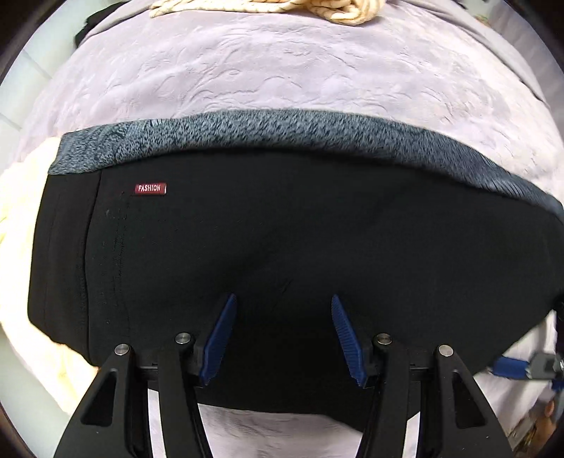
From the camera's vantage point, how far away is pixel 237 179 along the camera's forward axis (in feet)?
0.405

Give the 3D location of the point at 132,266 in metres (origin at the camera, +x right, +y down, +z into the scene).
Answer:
(-0.103, 0.019, 0.121)

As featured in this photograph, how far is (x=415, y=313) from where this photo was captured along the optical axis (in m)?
0.117

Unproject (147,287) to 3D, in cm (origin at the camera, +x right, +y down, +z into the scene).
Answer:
(-8.9, 3.1, 11.9)

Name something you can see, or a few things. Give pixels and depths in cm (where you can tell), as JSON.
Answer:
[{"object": "pale yellow cloth", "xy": [21, 197]}, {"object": "lilac bedspread", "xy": [282, 70]}, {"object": "black pants", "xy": [282, 254], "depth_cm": 12.0}, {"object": "cream knitted garment", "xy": [338, 11]}]

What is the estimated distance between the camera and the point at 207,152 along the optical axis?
4.93 inches

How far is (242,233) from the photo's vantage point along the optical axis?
0.121 metres

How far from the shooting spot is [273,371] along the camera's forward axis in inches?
4.52

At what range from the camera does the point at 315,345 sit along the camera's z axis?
0.381 feet

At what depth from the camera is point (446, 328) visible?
11.4cm

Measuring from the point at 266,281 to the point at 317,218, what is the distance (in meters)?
0.046

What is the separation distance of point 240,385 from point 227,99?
199mm

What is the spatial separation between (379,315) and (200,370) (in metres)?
0.103

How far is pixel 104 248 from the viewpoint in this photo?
123mm
